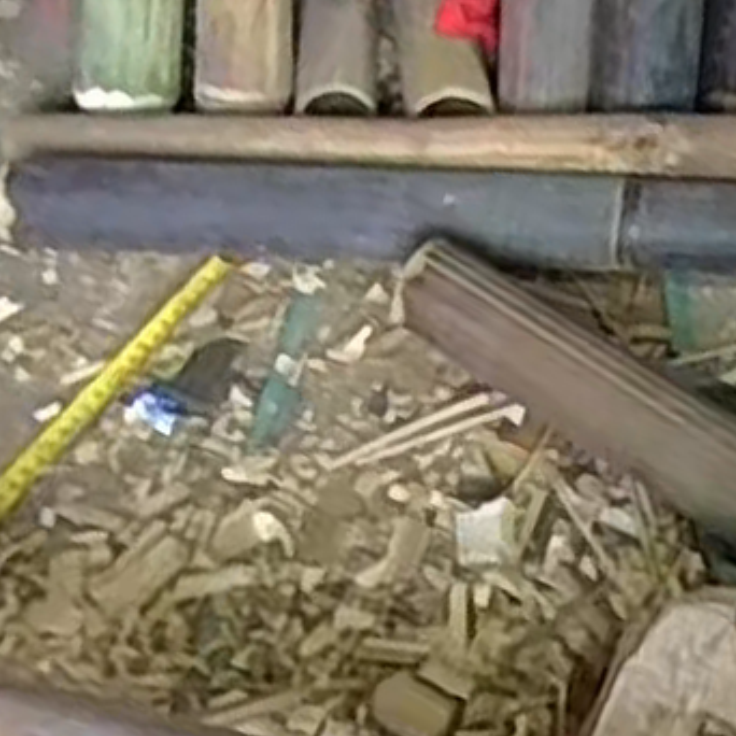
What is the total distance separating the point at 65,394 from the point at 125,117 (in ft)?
0.63

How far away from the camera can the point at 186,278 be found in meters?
0.92

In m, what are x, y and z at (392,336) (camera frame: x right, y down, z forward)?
(0.015, -0.018, 0.855)

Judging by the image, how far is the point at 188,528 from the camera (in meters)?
0.80

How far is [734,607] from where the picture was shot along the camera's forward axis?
2.128 ft

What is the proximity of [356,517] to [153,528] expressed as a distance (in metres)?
0.10

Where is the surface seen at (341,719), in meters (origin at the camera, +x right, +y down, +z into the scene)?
(-0.011, 0.160, 0.706)

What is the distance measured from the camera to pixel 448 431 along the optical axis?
81.1 centimetres

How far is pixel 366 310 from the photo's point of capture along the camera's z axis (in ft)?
2.86

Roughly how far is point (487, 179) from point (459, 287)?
0.10 meters

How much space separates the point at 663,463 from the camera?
729 millimetres

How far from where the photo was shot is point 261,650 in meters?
0.74

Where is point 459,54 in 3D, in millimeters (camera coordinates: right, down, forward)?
(58, -201, 940)

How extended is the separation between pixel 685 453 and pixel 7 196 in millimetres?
440

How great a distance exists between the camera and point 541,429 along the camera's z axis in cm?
79.5

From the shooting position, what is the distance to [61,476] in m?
0.83
